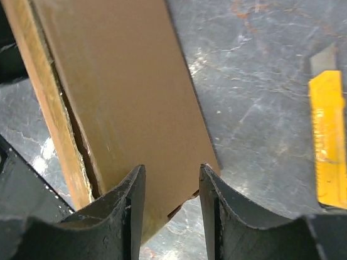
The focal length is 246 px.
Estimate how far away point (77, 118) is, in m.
0.14
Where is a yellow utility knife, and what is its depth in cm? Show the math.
Position in the image: (332, 140)
Opposite edges: (316, 54), (341, 208)
Size in the image = √((341 - 316)² + (208 - 54)²) = 156 px
Real size ≈ 13.2 cm
Depth = focal length × real size / size in the image = 246 × 13.2 / 156 = 20.8 cm
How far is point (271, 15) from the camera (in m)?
0.21
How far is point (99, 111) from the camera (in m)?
0.15
